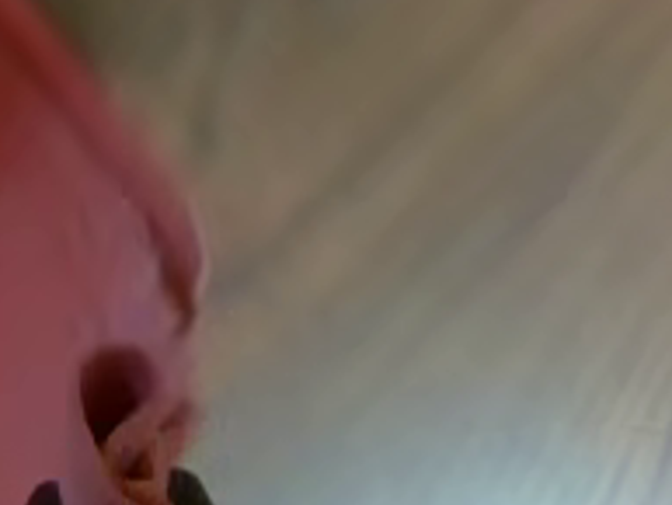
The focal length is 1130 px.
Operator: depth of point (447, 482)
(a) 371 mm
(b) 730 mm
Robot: (a)
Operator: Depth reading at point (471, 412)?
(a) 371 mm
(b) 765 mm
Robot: (a)
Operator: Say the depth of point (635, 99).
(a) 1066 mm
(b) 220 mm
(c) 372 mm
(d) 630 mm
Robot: (c)
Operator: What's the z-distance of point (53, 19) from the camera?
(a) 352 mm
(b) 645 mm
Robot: (a)
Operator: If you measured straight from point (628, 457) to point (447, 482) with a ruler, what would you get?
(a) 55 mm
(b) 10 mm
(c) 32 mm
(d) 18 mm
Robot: (a)
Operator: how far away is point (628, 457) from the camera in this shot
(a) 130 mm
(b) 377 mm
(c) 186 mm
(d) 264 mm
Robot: (b)
